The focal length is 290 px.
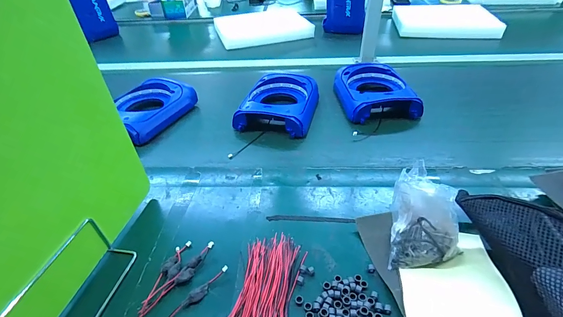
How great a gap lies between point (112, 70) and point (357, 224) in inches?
32.17

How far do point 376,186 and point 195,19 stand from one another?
1.239 metres

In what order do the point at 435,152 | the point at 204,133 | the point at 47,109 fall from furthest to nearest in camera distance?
the point at 204,133 → the point at 435,152 → the point at 47,109

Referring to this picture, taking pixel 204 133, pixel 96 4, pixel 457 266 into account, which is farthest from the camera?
pixel 96 4

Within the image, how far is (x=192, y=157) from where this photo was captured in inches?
24.32

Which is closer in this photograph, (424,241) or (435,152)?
(424,241)

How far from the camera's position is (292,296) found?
1.213ft

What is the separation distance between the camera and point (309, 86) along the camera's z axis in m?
0.732

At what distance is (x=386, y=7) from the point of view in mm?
1224

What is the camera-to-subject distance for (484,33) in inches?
38.70

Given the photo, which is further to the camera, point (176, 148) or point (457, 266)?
point (176, 148)

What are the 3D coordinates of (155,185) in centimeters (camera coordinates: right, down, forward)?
(-23.3, 5.0, 53.9)

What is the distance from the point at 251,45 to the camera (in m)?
1.035

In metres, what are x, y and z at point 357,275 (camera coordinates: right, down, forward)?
(0.101, 0.154, 0.386)

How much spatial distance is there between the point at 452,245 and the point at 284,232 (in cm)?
22.4

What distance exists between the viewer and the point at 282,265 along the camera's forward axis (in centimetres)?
39.1

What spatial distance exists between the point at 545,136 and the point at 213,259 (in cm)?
69.8

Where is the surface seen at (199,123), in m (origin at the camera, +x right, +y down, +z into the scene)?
(-0.205, -0.087, 0.732)

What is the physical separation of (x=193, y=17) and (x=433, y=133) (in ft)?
3.919

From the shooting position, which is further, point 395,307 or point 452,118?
point 452,118

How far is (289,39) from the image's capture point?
1040mm

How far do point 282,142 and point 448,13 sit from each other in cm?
95.8

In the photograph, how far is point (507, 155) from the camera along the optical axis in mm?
580
